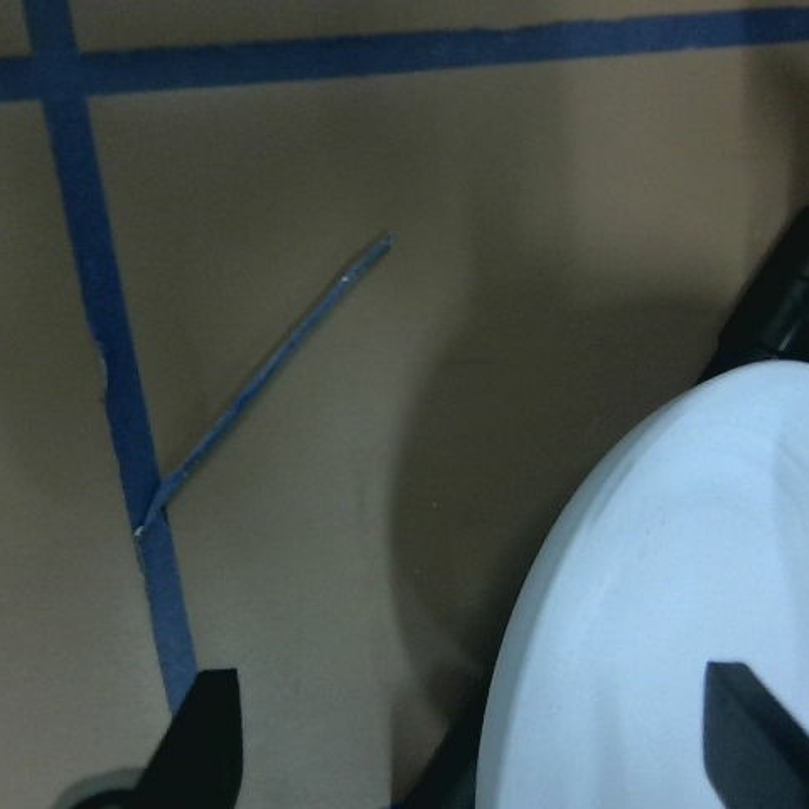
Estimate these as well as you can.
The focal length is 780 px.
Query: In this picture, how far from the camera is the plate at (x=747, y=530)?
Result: 24.0 cm
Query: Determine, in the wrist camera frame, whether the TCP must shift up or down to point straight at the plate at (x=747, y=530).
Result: up
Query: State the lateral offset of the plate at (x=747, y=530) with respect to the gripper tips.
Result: right by 9.3 cm
